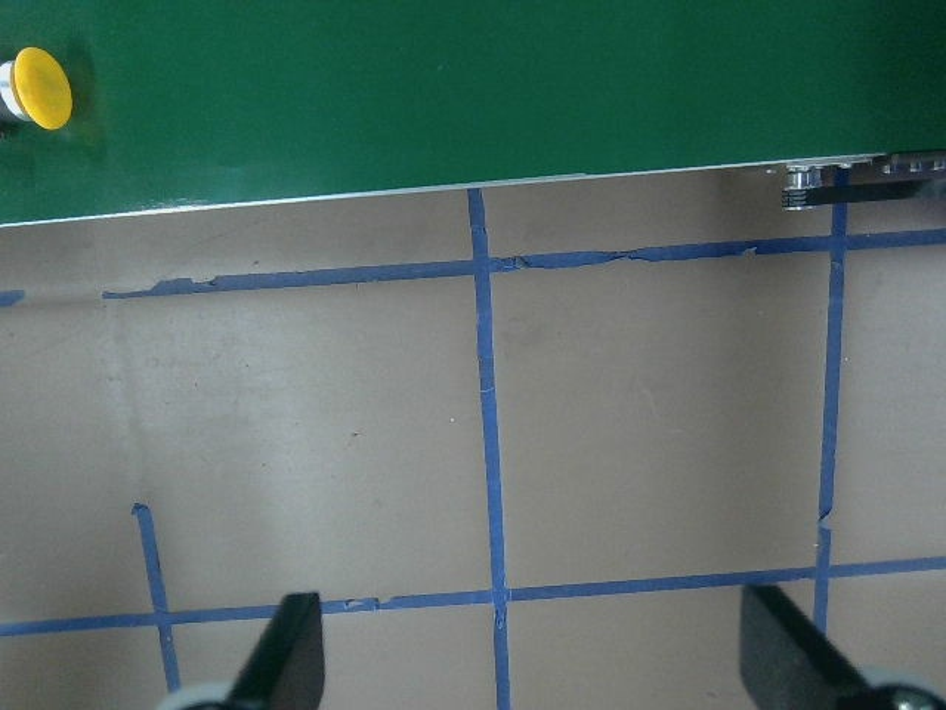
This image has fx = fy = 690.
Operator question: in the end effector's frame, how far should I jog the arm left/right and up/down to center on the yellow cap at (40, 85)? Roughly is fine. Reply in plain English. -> To line the gripper up with the yellow cap at (40, 85) in its own frame, it should move 23 cm left and 17 cm up.
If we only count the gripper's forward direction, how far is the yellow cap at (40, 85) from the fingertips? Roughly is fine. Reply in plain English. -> To be level with the yellow cap at (40, 85), the gripper must still advance 20 cm.
